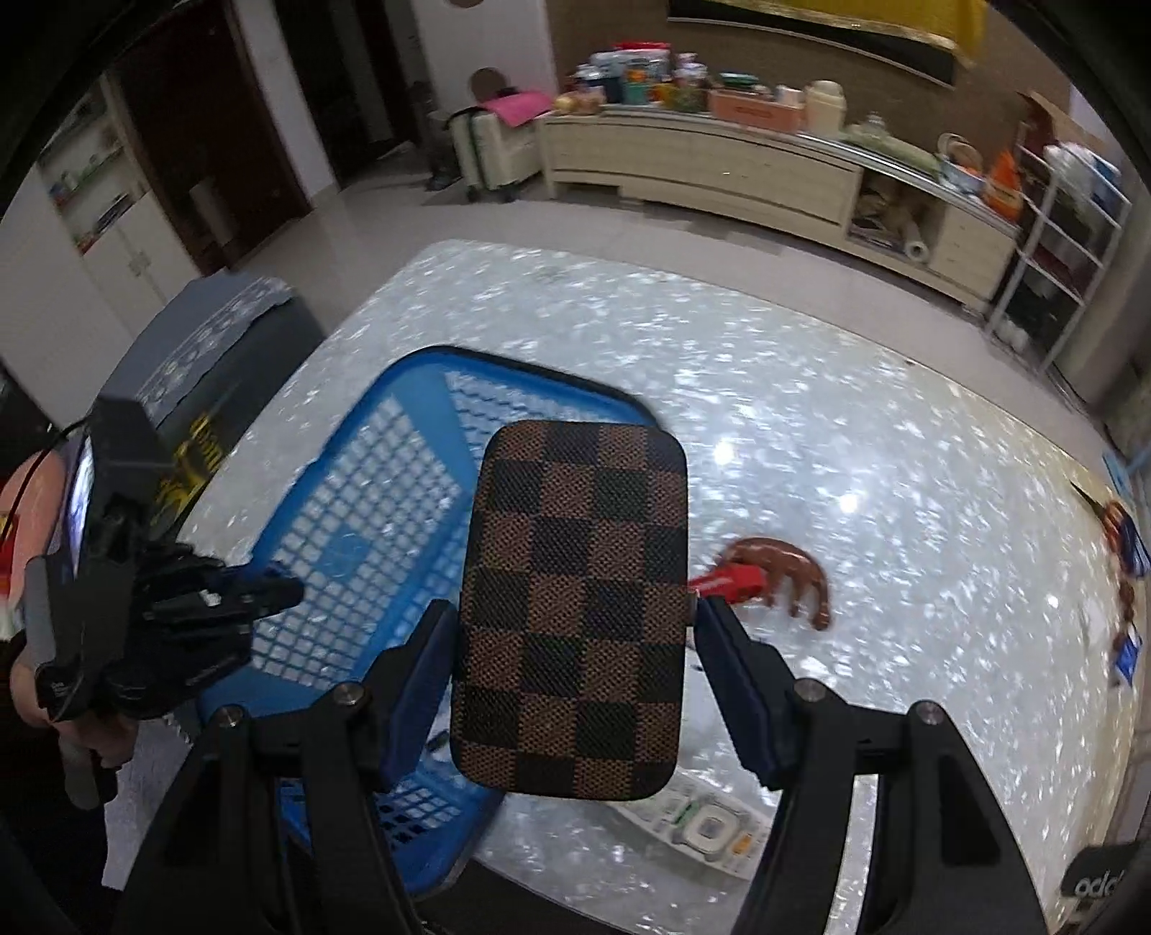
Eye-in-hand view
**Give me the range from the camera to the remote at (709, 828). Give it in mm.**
202 mm

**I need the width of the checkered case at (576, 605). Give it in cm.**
6.2 cm

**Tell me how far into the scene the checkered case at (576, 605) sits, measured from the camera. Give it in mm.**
115 mm

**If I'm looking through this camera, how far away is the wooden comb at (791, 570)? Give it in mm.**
268 mm

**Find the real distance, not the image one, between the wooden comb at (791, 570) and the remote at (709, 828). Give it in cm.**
17.6 cm

